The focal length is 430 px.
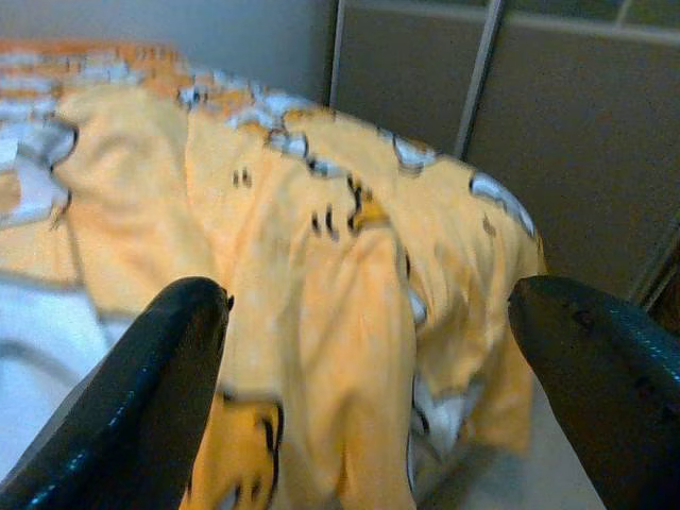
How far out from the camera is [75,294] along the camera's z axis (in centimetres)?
31.1

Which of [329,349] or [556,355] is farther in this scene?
[329,349]

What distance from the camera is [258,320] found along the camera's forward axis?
322 millimetres

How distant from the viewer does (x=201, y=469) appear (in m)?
0.261

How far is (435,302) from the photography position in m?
0.423

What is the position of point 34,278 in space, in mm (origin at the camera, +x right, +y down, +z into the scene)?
(-228, 20, 323)

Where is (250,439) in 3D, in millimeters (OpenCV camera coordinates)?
(-58, 122, 280)

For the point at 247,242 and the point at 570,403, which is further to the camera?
the point at 247,242

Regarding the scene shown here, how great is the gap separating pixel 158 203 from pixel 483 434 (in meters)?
0.511

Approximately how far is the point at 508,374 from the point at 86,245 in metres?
0.521

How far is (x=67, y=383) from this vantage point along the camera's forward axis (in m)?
0.265

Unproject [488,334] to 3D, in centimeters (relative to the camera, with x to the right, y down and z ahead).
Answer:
(17.0, 9.4, 49.4)

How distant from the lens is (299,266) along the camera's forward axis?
369mm

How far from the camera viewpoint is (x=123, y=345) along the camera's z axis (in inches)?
2.74

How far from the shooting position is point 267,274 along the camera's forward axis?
34.8cm

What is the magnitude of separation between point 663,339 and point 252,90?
0.923 m

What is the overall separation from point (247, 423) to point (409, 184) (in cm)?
37.6

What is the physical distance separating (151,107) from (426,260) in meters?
0.332

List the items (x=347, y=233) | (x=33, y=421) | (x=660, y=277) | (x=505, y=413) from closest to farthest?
(x=33, y=421) < (x=347, y=233) < (x=505, y=413) < (x=660, y=277)

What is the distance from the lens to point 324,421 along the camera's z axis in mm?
334

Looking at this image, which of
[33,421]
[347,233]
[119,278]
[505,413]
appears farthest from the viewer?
[505,413]

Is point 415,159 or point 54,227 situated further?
point 415,159

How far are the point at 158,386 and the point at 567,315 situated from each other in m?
0.072
